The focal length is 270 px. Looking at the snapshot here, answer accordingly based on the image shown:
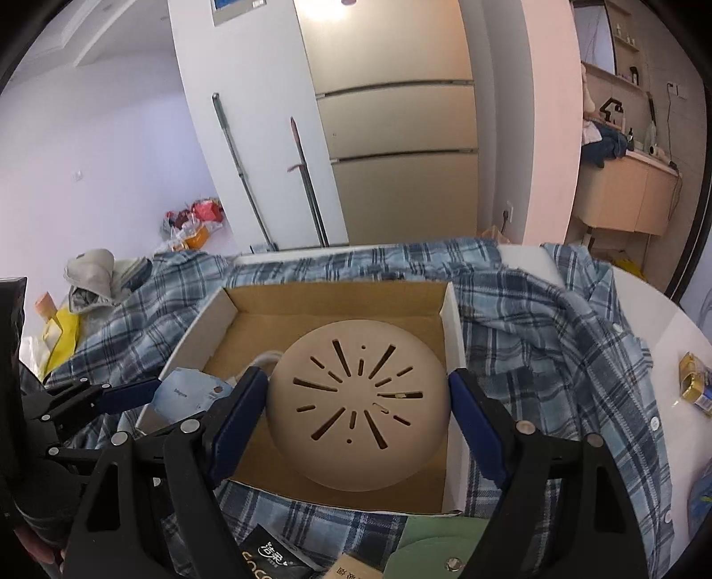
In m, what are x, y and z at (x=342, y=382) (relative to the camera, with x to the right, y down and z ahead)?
(-0.005, 0.036, 0.111)

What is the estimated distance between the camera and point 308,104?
1.139 metres

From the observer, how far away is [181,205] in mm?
2532

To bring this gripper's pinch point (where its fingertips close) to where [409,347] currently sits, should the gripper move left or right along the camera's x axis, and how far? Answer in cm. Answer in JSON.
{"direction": "right", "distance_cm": 2.4}

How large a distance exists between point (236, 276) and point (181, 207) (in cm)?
301.7

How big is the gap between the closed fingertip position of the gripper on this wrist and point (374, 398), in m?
0.025

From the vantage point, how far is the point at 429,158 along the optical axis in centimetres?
81.4

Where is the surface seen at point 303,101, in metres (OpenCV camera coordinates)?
(-0.264, -1.006, 1.124)

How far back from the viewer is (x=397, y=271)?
0.301 m

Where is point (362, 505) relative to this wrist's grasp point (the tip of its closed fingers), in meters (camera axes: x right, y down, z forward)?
(0.004, 0.097, 0.010)

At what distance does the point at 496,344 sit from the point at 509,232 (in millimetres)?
1230

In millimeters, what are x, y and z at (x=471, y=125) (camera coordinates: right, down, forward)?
(380, -562, 707)

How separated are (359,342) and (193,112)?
182.8 cm

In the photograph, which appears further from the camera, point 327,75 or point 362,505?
point 327,75

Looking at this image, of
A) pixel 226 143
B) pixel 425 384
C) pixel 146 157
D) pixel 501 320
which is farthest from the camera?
pixel 146 157

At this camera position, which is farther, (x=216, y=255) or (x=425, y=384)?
(x=216, y=255)

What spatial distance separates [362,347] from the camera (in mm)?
123

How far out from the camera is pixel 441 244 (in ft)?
1.131

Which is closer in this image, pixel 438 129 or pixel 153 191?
pixel 438 129

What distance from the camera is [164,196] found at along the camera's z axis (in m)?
2.295

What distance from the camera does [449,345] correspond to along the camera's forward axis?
206 millimetres

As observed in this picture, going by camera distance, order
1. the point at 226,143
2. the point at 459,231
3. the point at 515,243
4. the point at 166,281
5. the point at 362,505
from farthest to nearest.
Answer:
1. the point at 226,143
2. the point at 515,243
3. the point at 459,231
4. the point at 166,281
5. the point at 362,505

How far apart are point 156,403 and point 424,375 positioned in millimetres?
184

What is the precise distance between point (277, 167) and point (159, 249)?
1.760 meters

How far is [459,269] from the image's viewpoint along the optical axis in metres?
0.293

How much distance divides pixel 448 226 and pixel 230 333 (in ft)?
2.990

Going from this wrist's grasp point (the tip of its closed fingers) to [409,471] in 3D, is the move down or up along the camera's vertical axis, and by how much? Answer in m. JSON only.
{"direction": "down", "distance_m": 0.032}
